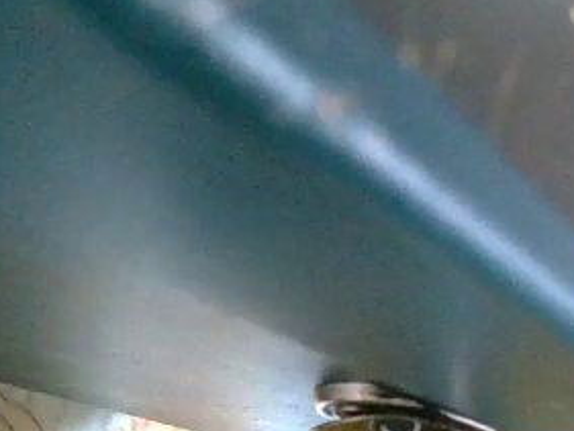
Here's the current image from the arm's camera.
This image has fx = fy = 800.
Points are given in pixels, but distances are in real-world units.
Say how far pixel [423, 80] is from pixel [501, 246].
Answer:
~1.0 centimeters
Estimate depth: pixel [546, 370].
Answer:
~5.4 centimeters
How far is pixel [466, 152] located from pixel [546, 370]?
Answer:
~2.3 centimeters
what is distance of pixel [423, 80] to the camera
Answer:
~3.6 centimeters
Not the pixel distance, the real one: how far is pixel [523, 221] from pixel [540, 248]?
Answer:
~0.2 centimeters
